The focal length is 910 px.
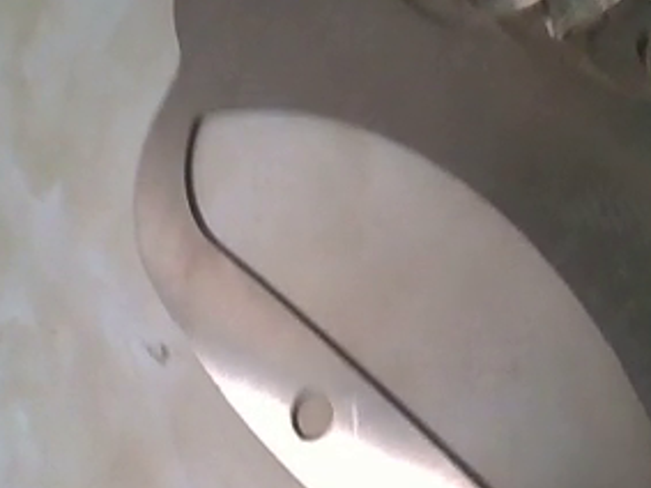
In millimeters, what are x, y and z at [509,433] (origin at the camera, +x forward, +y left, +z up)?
(118, -25, -25)

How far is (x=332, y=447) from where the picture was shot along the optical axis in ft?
0.442

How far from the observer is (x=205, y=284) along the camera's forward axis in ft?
0.514

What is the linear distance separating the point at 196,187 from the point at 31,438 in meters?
0.059

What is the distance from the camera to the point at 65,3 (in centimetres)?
19.5

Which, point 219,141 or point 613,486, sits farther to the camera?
point 219,141

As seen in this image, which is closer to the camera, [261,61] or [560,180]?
[560,180]

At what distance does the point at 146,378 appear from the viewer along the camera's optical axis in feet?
0.530

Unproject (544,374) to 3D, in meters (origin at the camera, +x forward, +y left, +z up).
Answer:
(0.116, -0.029, -0.017)

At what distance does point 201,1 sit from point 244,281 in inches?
2.12

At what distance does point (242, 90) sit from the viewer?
160 millimetres

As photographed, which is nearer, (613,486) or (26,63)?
(613,486)

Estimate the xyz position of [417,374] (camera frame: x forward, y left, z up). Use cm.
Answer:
(12.8, -1.3, -1.9)

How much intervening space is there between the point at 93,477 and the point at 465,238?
8.3cm

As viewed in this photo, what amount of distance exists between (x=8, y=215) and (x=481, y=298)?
0.364 feet

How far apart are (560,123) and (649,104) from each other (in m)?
0.013

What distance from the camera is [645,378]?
0.354ft

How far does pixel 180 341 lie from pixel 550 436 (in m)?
0.070

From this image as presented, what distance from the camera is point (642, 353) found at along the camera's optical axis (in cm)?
10.9

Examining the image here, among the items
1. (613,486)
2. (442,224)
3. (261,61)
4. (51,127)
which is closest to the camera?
(613,486)

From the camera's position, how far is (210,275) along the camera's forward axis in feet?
0.513

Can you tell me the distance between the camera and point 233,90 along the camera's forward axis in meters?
0.161

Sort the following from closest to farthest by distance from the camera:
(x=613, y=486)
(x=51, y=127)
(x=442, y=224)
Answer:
1. (x=613, y=486)
2. (x=442, y=224)
3. (x=51, y=127)
